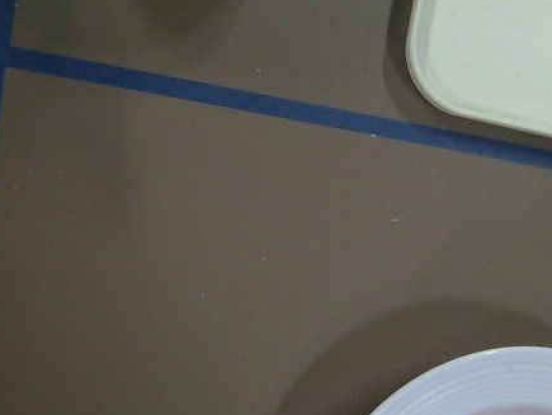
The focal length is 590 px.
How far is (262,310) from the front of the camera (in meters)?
0.30

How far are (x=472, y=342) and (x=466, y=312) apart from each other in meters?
0.02

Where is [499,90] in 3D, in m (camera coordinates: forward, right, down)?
(0.328, 0.119, -0.062)

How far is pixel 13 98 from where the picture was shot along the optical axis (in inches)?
10.98

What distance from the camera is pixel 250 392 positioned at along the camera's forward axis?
0.30 meters

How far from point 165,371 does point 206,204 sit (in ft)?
0.28

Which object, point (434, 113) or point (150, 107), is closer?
point (150, 107)

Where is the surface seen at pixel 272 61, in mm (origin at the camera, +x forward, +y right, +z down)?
(306, -2, -75)

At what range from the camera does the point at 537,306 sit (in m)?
0.33

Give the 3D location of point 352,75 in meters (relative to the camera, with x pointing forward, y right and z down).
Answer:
(0.314, 0.039, -0.069)

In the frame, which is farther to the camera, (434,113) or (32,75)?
(434,113)

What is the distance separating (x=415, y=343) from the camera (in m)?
0.32

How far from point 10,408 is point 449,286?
234 mm

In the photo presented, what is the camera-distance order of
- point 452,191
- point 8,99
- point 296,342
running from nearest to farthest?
point 8,99 < point 296,342 < point 452,191

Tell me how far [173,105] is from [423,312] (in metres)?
0.17

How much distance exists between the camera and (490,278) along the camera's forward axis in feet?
1.08

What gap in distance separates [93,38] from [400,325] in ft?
0.71

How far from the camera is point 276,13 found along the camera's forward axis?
0.31 m

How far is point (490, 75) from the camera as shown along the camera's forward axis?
32.7 centimetres

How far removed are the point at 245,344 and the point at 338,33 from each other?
0.17 meters

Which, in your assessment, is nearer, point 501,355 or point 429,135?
point 501,355

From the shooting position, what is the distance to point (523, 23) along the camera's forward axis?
33.2 cm

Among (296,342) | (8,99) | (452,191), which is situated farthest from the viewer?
(452,191)
